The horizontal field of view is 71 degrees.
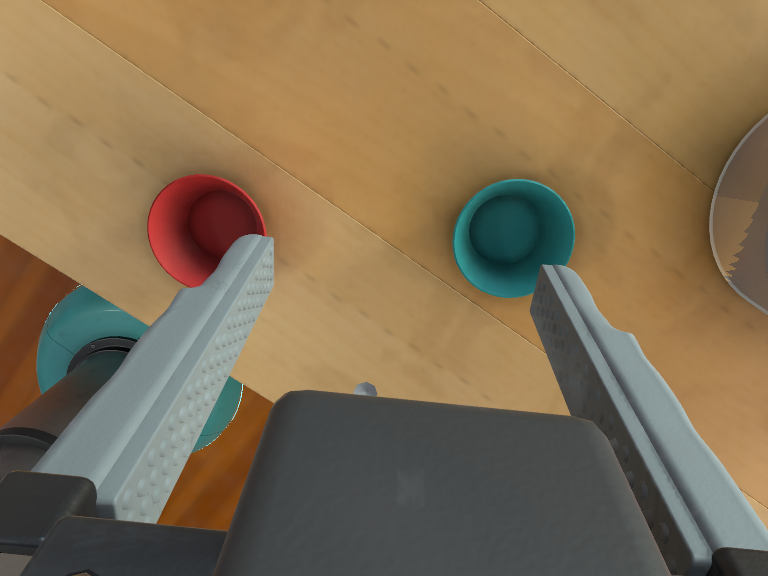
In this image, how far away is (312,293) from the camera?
0.327 meters

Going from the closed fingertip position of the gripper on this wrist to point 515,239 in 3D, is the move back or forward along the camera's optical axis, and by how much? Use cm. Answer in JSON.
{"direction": "forward", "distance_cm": 14.3}

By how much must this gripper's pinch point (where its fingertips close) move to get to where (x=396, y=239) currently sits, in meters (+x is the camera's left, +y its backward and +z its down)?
(-0.001, -0.147, -0.024)

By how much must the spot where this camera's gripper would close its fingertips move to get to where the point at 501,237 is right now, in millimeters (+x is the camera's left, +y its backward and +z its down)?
(-61, -143, -25)

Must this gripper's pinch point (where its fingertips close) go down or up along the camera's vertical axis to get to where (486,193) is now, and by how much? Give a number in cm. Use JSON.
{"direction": "up", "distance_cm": 4.5}

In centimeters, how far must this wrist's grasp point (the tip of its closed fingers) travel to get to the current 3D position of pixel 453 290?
16.0

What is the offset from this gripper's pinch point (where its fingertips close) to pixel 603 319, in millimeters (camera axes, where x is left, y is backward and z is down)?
(-49, 32, 12)

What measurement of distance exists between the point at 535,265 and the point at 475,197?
57mm

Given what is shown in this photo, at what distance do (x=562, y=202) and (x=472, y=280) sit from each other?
6.1cm

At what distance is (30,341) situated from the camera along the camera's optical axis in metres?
1.339

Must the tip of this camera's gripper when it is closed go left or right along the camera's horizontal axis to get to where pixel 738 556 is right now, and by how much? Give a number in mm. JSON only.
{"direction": "right", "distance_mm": 42}

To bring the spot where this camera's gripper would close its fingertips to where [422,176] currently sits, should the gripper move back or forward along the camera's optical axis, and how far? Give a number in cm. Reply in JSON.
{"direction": "forward", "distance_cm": 13.5}

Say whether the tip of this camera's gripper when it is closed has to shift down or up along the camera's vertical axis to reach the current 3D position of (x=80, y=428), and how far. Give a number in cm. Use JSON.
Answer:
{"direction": "down", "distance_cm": 2.7}

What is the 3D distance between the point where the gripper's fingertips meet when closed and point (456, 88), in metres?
0.161

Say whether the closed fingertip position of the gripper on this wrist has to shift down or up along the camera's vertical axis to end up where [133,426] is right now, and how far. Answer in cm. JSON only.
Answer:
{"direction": "down", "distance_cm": 2.7}

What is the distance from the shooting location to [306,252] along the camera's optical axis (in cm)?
31.9

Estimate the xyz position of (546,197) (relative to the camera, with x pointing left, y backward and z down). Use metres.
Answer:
(-0.085, -0.284, -0.047)

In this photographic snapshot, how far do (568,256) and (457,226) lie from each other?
0.201 feet

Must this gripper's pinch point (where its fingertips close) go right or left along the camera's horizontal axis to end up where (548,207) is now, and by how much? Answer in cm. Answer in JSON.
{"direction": "right", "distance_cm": 8.2}

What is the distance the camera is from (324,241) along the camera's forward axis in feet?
1.039
